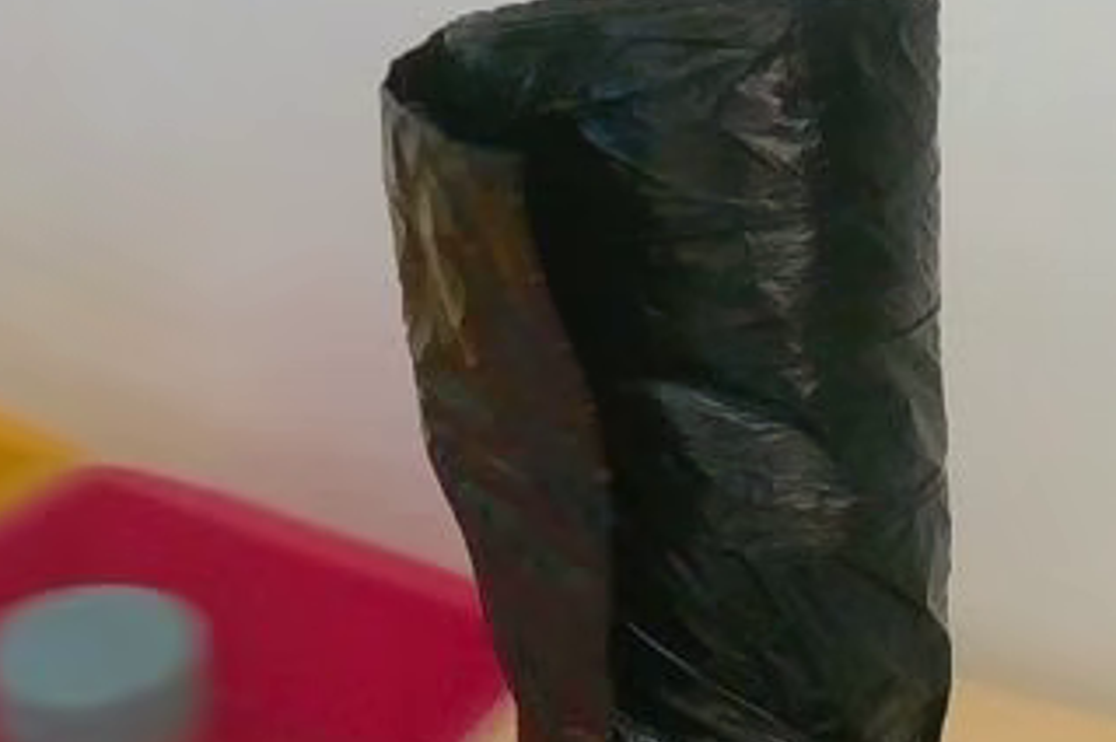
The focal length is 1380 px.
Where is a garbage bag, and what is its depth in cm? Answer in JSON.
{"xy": [655, 194], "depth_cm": 9.5}
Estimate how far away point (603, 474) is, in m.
0.109
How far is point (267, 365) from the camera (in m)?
0.467
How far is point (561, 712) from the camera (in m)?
0.126
